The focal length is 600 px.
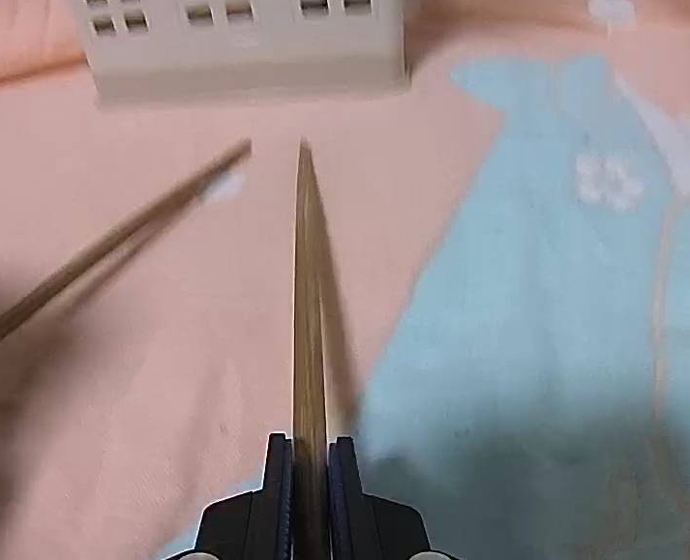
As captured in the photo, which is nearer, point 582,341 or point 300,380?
point 300,380

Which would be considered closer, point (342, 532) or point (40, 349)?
point (342, 532)

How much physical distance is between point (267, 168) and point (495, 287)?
0.395 feet

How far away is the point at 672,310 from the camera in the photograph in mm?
188

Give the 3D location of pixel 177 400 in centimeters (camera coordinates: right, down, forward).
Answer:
(-5.1, 3.7, 17.4)

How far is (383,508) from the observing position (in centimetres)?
9.7

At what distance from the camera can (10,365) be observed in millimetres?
187

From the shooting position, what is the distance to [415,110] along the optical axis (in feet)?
0.986

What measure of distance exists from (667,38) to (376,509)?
0.394m

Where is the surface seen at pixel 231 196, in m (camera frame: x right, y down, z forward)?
(-0.048, -0.036, 0.252)

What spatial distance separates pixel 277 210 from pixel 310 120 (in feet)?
0.259

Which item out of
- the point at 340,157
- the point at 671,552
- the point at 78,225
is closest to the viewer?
the point at 671,552

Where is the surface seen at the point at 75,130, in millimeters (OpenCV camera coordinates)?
(-158, -90, 319)

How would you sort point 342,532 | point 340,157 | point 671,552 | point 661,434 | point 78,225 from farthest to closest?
point 340,157, point 78,225, point 661,434, point 671,552, point 342,532

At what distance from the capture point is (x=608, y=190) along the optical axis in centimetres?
24.2

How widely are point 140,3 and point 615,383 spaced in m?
0.291

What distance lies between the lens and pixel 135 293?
210 millimetres

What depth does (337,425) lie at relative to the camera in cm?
16.6

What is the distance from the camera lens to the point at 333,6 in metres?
0.285

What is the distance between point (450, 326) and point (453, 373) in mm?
19

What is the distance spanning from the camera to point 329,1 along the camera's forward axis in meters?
0.284

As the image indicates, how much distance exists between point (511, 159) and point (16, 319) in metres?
0.217
